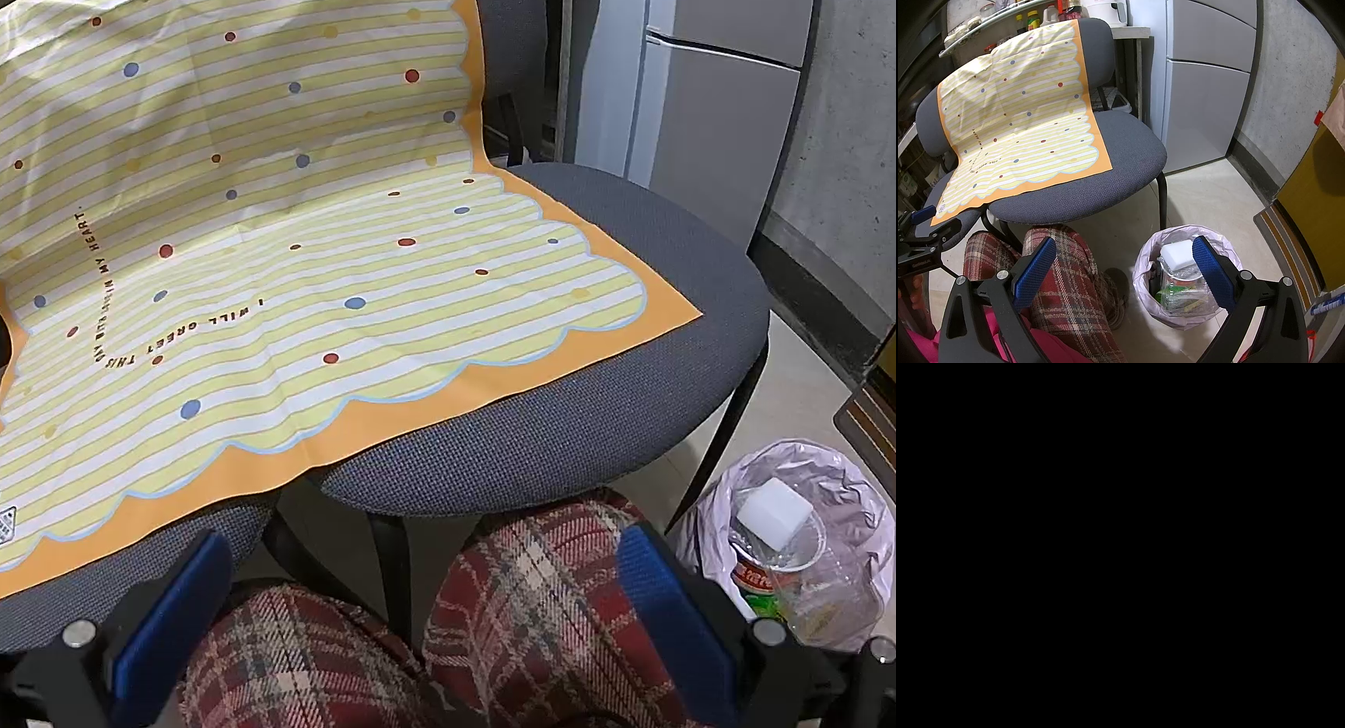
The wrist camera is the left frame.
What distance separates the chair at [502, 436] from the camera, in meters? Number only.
0.264
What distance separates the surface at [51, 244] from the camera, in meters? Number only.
0.353
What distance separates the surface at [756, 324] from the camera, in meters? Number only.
0.331
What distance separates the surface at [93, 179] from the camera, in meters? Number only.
0.345
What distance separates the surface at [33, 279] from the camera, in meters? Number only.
0.359
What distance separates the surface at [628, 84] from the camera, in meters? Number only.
0.627
